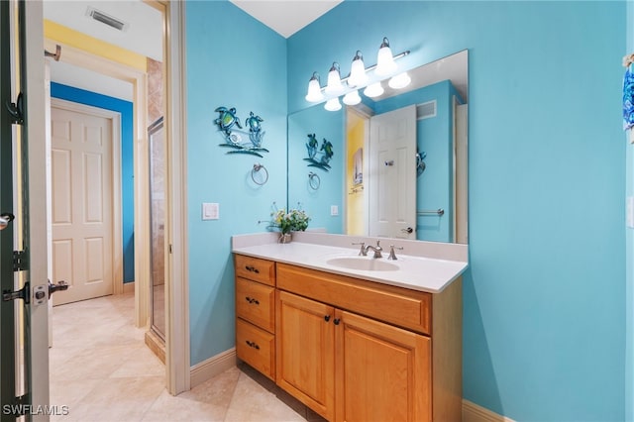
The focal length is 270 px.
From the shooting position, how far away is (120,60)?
8.08ft

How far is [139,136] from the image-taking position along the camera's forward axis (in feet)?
8.04

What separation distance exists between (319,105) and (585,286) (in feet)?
6.13

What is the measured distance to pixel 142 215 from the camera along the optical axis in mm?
2414

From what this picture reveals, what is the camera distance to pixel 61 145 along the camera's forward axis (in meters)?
3.20

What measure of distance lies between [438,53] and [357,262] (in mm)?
1268

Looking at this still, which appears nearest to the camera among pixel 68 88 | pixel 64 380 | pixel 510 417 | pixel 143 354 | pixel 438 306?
pixel 438 306

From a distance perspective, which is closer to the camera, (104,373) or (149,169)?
(104,373)

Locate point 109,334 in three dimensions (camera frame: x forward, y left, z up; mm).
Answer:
(2441, 1843, -1095)

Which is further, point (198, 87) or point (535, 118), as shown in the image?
point (198, 87)

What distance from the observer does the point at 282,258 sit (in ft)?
5.24

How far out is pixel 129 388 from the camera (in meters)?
1.71

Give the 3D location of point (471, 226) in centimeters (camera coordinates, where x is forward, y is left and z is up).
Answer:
(143, -80, -8)

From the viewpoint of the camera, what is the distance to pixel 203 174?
5.91 feet

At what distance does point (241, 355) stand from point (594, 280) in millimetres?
1951

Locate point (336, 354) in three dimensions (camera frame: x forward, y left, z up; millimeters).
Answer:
(1312, -92, -683)

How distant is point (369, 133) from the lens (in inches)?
74.6

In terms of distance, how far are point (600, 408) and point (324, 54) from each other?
8.09 ft

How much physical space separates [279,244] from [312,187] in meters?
0.53

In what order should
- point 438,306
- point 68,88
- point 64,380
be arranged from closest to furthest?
point 438,306 < point 64,380 < point 68,88

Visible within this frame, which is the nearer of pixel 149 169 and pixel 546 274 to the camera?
pixel 546 274

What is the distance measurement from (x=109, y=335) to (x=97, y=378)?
2.40 feet

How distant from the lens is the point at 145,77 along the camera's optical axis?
2549 mm
